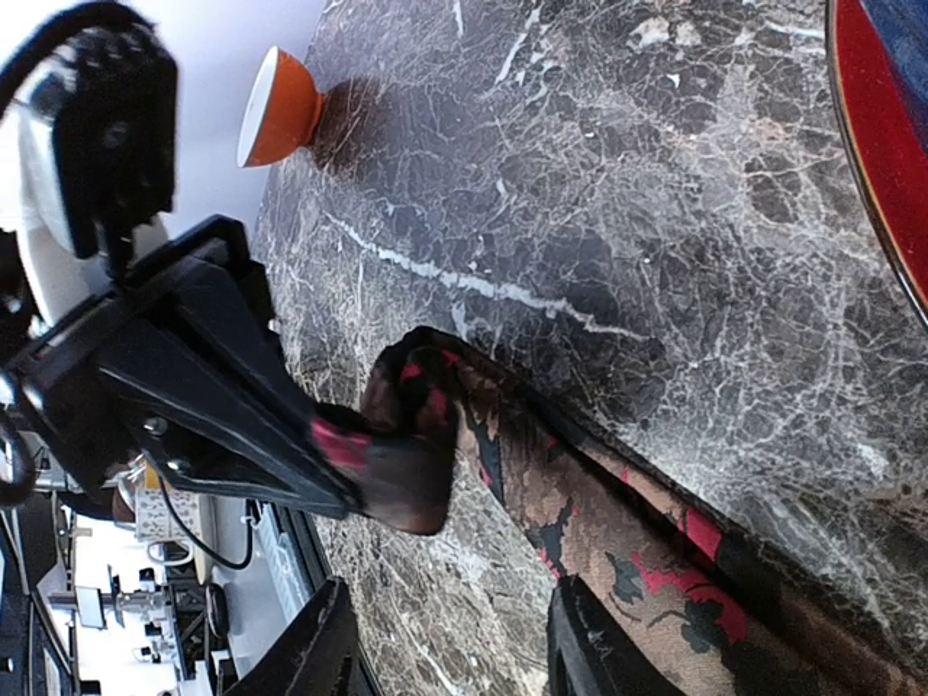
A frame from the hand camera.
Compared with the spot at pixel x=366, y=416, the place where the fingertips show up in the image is lower.
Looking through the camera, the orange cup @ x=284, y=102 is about 14.3 inches away.
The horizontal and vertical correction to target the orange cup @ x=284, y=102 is 5.5 inches to the left and 4.6 inches up.
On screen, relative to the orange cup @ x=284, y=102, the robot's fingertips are lower.
